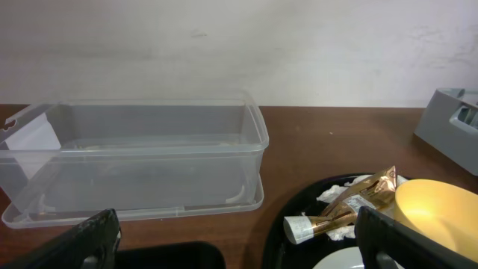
To line up with the yellow bowl near (x=437, y=206), the gripper must shift right.
Ignoring sideways offset, the yellow bowl near (x=437, y=206) is ahead of the fingertips along the tool axis by 17.0 cm.
